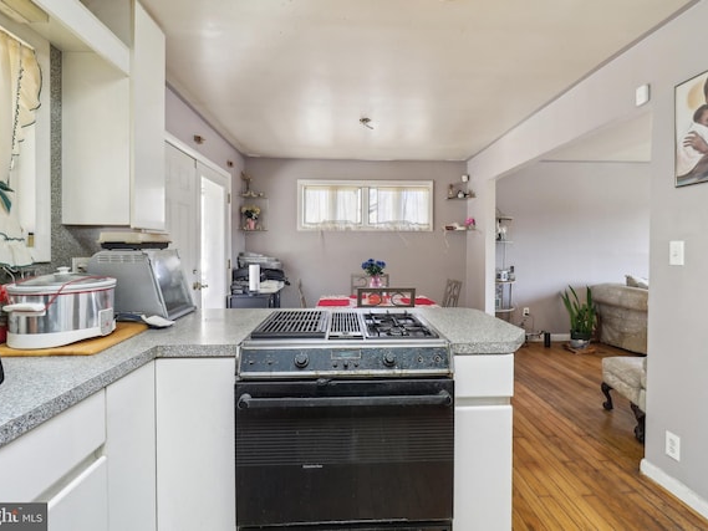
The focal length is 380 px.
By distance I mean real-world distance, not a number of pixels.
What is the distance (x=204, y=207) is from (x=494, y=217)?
3288 mm

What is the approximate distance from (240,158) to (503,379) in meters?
4.34

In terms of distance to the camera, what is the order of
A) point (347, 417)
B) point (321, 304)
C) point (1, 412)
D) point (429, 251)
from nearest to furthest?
point (1, 412) < point (347, 417) < point (321, 304) < point (429, 251)

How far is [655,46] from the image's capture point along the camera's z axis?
2000 mm

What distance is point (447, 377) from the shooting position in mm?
1303

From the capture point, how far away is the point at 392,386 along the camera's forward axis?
1.27 m

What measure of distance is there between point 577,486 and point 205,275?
356cm

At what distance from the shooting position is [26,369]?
1059 mm

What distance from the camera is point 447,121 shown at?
3545 millimetres

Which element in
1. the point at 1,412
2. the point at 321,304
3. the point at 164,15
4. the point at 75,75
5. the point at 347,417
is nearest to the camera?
the point at 1,412

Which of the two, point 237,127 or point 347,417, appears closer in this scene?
point 347,417

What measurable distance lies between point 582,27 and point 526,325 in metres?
3.94

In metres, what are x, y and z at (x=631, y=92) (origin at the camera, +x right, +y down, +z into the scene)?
(1.62, -1.01, 2.17)

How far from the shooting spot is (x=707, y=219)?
1692mm

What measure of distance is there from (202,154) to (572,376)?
4139 millimetres

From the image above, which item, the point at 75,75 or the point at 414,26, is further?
the point at 414,26

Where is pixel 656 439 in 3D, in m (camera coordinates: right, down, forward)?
(1.62, 0.93, 1.98)

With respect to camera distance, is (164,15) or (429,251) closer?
(164,15)

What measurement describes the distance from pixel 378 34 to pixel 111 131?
1462mm

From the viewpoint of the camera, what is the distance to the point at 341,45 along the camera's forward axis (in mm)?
2222

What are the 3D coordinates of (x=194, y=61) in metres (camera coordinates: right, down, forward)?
(-1.02, -1.31, 2.43)

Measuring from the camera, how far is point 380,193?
5.10 meters

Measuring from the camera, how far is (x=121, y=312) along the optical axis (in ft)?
5.17
